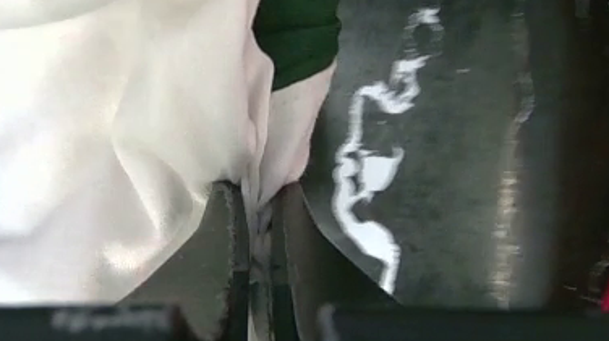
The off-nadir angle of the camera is 17°.
